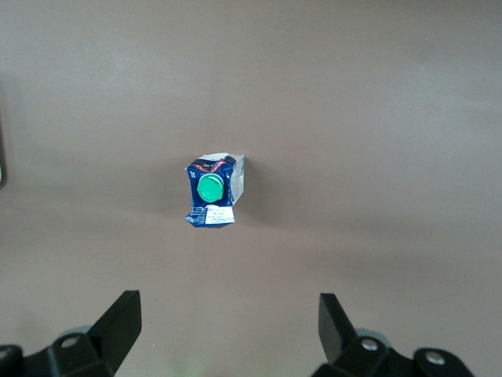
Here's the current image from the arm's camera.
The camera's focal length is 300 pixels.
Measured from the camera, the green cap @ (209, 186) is 0.366 m away.
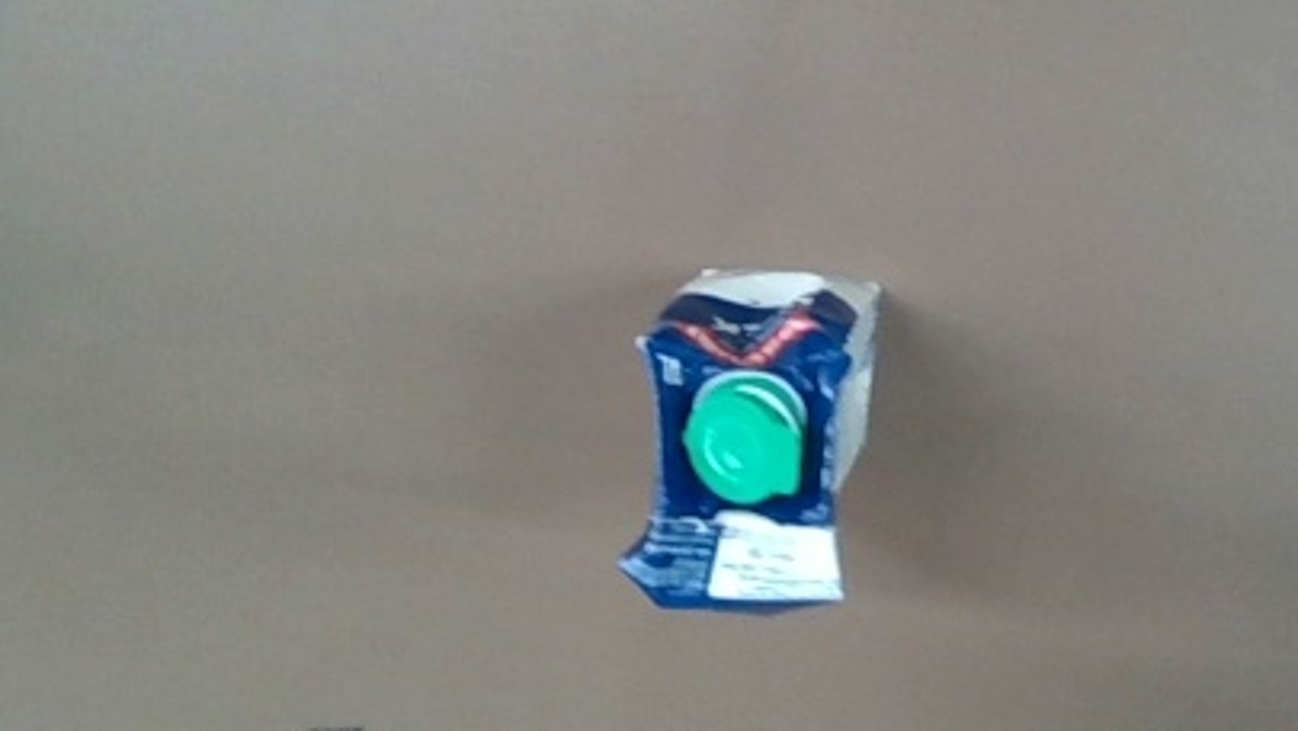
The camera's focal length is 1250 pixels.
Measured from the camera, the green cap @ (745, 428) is 0.331 m away.
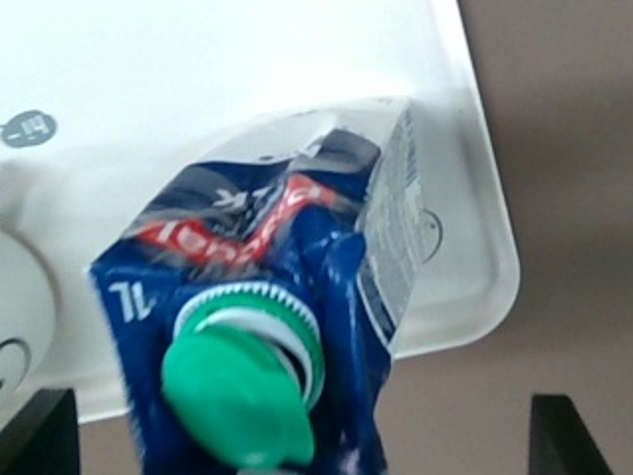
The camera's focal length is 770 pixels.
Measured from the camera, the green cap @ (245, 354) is 0.141 m away.
